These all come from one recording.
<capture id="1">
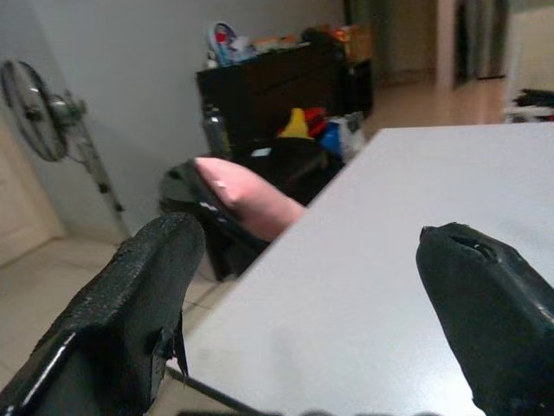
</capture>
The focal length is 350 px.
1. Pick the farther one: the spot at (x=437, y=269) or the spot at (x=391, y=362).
The spot at (x=391, y=362).
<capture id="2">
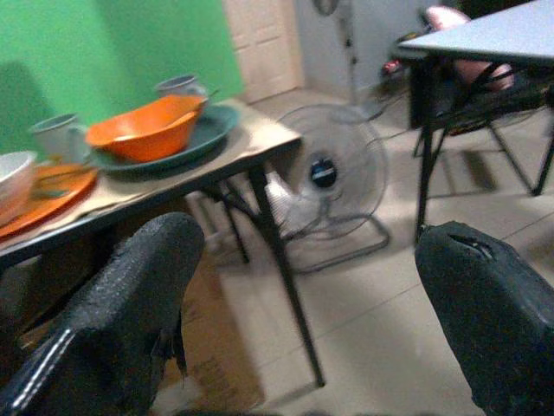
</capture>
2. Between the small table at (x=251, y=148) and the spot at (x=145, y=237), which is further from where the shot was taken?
The small table at (x=251, y=148).
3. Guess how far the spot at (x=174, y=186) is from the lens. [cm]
43.9 centimeters.
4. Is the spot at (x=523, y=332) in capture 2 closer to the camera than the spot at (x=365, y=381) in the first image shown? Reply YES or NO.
YES.
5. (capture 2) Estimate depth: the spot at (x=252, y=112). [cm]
62.1 centimeters.
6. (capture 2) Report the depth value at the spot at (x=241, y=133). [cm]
53.7 centimeters.
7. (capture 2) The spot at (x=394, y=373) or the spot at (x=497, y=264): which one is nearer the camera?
The spot at (x=497, y=264).
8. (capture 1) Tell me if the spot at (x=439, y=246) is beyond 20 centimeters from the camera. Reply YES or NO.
NO.
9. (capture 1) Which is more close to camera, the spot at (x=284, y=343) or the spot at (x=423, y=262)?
The spot at (x=423, y=262).
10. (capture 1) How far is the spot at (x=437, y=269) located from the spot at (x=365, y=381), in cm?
22.7 centimeters.
